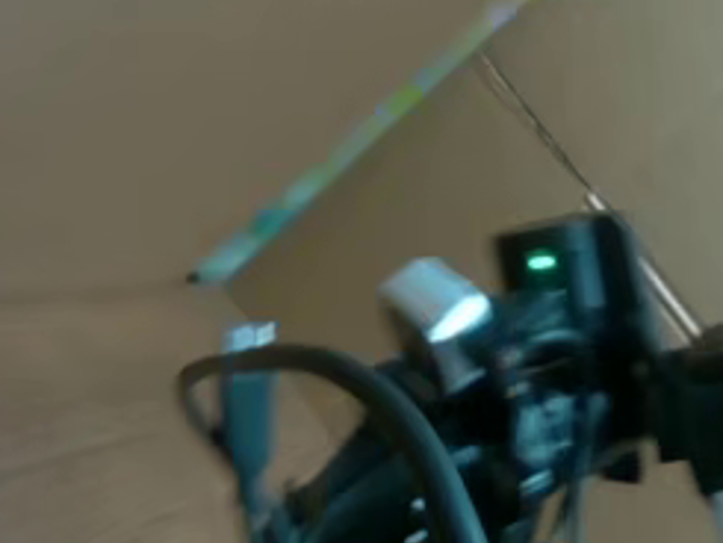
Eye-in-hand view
The spot at pixel column 556, row 388 has a depth from the camera of 431 millimeters.
Of the spot at pixel column 275, row 151 and the spot at pixel column 284, row 311, the lower depth value goes to the spot at pixel column 275, row 151.
The distance separating the spot at pixel column 107, row 473 and the spot at pixel column 556, row 388 is roughly 574 millimeters.
